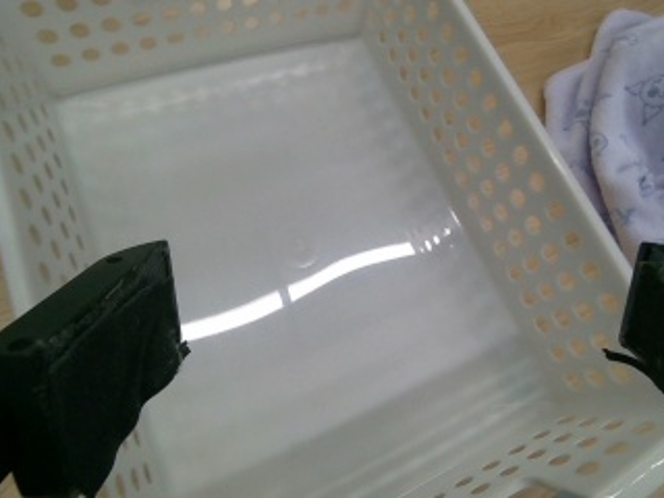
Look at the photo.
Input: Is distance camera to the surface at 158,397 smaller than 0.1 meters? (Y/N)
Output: N
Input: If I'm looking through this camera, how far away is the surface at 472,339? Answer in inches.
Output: Its depth is about 9.5 inches.
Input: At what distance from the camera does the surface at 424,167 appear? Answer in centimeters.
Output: Close to 27.5 centimeters.
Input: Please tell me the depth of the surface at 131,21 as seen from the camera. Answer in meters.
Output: It's roughly 0.237 meters from the lens.
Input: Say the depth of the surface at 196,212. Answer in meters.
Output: Approximately 0.244 meters.
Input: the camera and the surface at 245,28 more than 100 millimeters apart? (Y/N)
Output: Y
